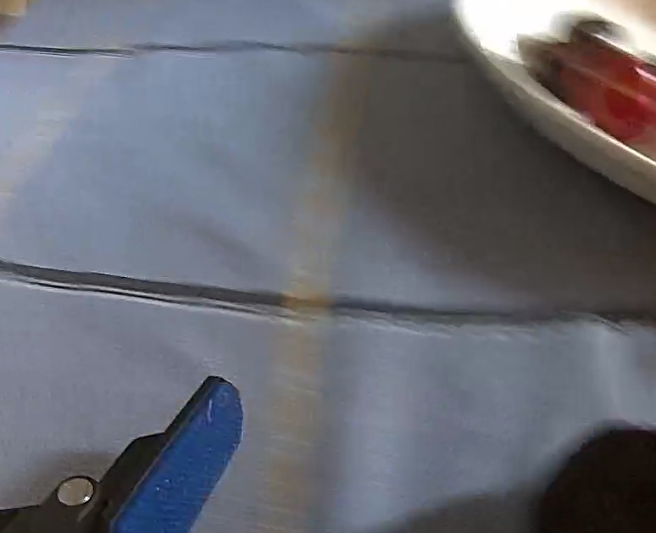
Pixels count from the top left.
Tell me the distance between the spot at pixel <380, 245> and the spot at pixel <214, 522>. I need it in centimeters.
Approximately 10.9 centimeters.
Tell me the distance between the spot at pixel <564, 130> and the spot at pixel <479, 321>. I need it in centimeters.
Approximately 7.8 centimeters.
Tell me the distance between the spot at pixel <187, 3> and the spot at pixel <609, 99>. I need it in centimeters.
Approximately 29.1 centimeters.
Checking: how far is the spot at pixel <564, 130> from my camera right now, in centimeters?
That's 17.1 centimeters.
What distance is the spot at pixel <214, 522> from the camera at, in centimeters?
It's about 12.7 centimeters away.
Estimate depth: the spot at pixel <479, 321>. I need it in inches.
Roughly 6.4 inches from the viewpoint.
